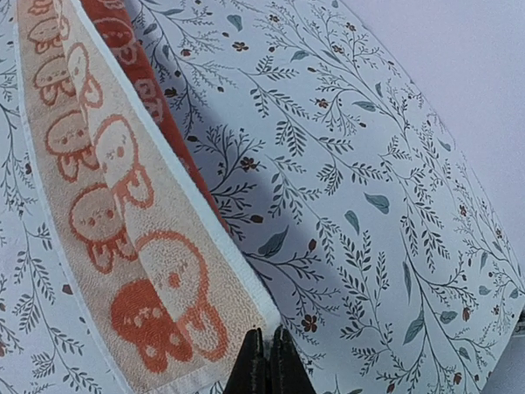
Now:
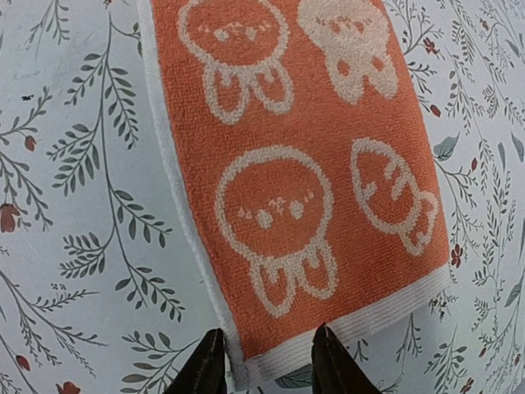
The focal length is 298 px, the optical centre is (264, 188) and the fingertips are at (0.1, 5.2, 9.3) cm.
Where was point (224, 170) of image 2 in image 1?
[107, 298]
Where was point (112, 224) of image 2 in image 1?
[53, 346]
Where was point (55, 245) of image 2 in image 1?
[27, 361]
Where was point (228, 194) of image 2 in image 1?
[113, 311]
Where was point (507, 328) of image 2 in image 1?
[419, 359]
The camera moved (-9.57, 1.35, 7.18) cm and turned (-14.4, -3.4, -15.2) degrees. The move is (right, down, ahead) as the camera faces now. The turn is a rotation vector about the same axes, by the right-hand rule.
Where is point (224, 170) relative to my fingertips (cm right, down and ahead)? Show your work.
Match in image 1: (107, 298)
Lens distortion: too large to triangulate
Depth ≈ 11.0 cm
Right of the camera = (x - centre x) * depth / focal length = (224 - 264) * 11.0 / 298 = -1.5 cm
Down from the camera = (y - centre y) * depth / focal length = (170 - 188) * 11.0 / 298 = -0.7 cm
From the fingertips = (right, down, depth) - fingertips = (-1.5, -0.7, 11.0) - (0.1, 5.2, 9.3) = (-1.6, -5.9, 1.7) cm
Between the fingers? no
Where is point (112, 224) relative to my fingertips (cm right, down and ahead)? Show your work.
Match in image 1: (53, 346)
Lens distortion: too large to triangulate
Depth ≈ 10.4 cm
Right of the camera ≈ -5.9 cm
Down from the camera ≈ 1.4 cm
From the fingertips = (right, down, depth) - fingertips = (-5.9, 1.4, 10.4) - (0.1, 5.2, 9.3) = (-6.0, -3.8, 1.1) cm
Between the fingers? no
